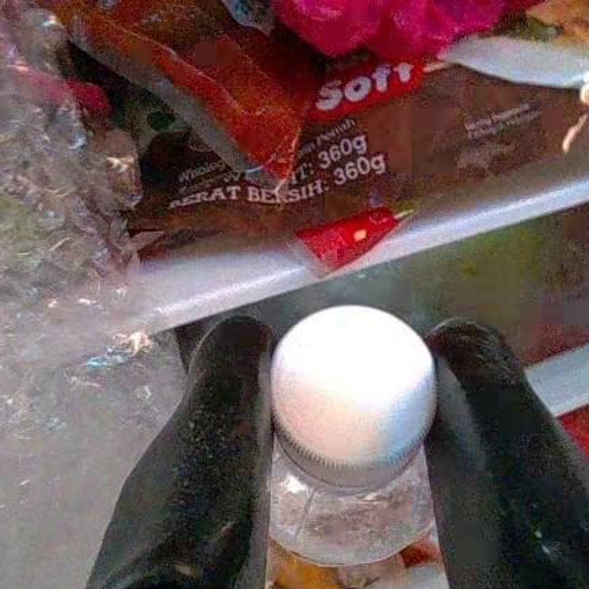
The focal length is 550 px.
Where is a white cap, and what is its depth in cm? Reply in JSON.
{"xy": [352, 379], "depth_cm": 8.6}
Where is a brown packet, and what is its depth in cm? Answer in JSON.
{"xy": [398, 134], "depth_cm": 18.2}
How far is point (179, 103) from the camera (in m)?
0.171
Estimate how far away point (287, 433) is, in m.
0.083
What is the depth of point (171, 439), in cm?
6.8
